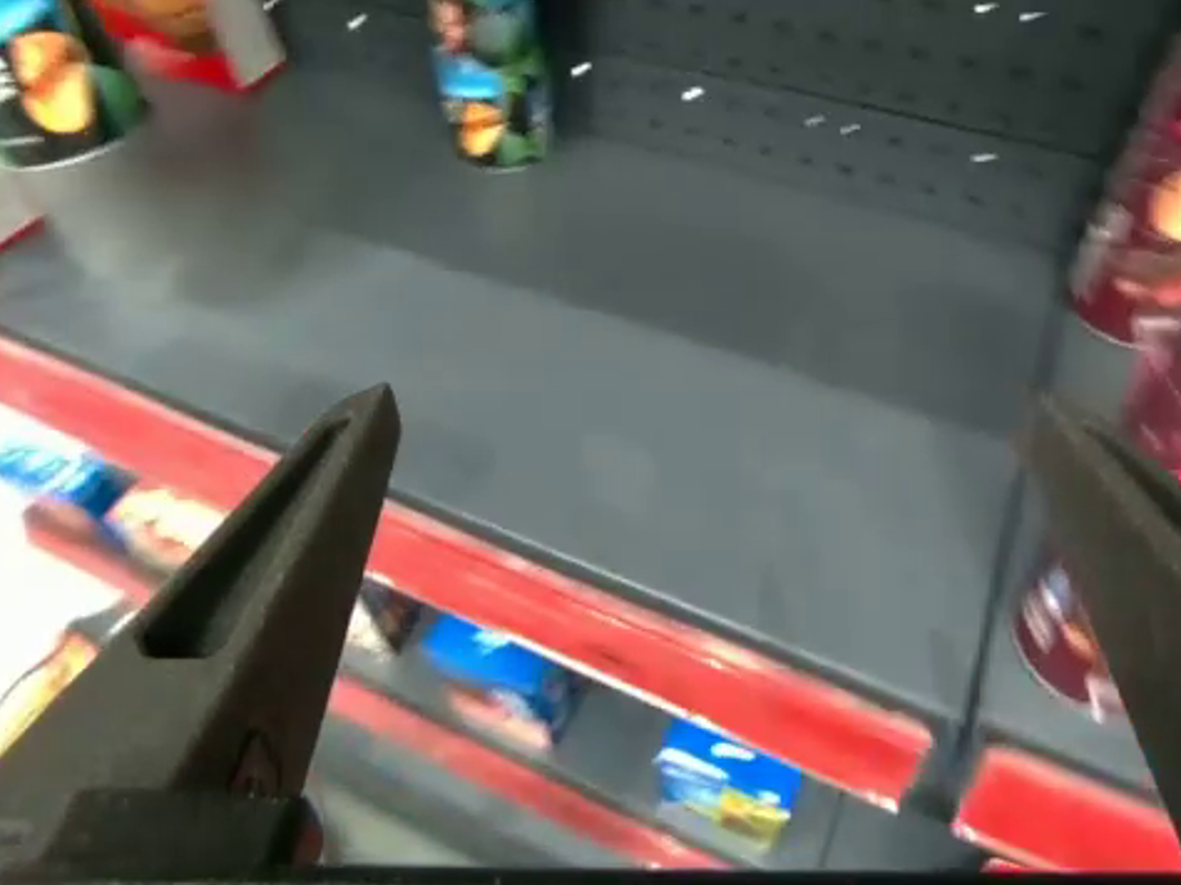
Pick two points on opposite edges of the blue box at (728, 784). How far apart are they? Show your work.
Physical span ≈ 9.3 cm
Endpoints: (657, 754), (792, 811)
Span in pixels = √((792 - 657)² + (811 - 754)²) = 147 px
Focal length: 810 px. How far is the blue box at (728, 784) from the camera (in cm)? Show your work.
Depth = focal length · physical span / span in pixels = 810 · 9.3 / 147 = 51.2 cm
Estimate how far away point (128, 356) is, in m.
0.406
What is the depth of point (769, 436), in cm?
36.9
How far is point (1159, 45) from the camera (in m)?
0.363
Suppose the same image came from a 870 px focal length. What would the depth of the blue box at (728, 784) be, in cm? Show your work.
Depth = focal length · physical span / span in pixels = 870 · 9.3 / 147 = 55.0 cm
